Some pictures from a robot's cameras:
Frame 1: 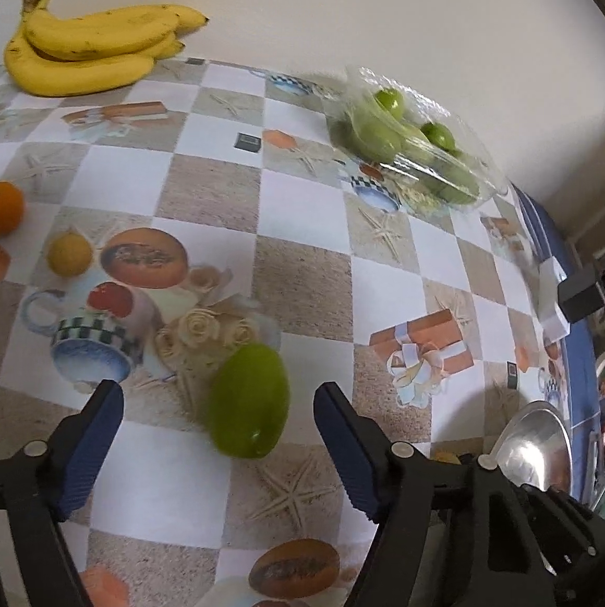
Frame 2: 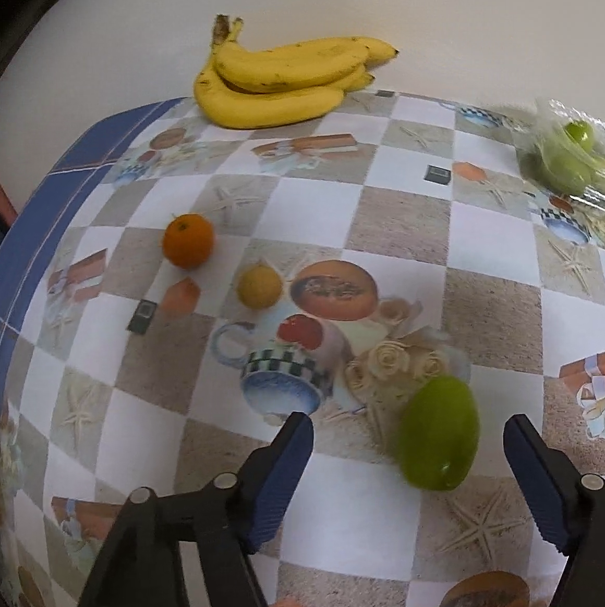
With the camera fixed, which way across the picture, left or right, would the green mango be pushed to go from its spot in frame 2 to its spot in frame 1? left
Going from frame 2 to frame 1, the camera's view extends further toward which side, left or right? right
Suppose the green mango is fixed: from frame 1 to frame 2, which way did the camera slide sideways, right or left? left
